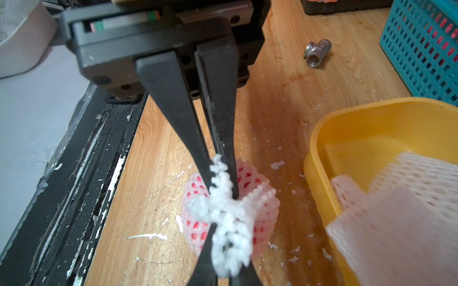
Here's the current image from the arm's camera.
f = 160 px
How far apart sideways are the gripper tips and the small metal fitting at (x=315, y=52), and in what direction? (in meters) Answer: right by 0.161 meters
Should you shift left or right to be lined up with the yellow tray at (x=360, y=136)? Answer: right
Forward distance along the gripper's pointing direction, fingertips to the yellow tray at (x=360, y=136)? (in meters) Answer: 0.127 meters
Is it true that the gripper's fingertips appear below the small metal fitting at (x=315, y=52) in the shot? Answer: yes
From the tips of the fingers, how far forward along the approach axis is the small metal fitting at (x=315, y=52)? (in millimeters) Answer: 260 millimeters
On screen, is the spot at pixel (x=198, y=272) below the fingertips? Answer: yes
